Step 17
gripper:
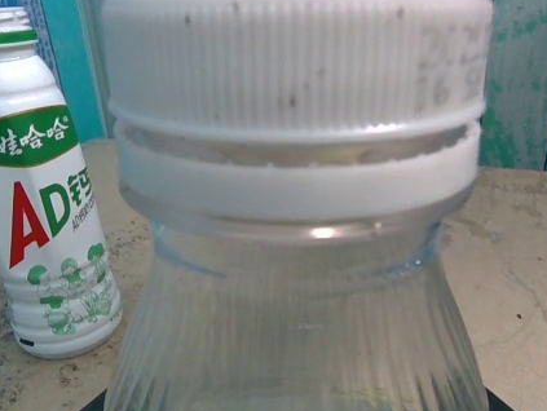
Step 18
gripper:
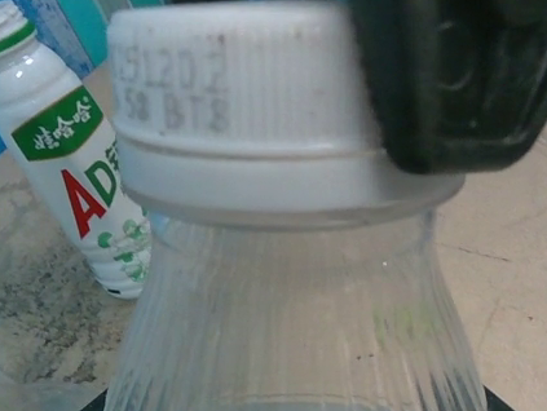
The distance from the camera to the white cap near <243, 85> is 5.0 cm.
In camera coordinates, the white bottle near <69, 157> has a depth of 28.8 cm.
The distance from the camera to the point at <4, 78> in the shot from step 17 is 25.5 cm.
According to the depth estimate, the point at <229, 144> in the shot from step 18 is 5.2 cm from the camera.
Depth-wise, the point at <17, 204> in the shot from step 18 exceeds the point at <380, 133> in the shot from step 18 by 47.1 cm.
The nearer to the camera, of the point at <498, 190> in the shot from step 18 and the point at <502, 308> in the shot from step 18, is the point at <502, 308> in the shot from step 18.
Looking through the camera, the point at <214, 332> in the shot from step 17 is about 6.1 cm away.
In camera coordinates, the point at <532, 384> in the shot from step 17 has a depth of 26.6 cm.
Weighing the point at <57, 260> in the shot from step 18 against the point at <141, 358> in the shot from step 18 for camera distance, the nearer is the point at <141, 358> in the shot from step 18.
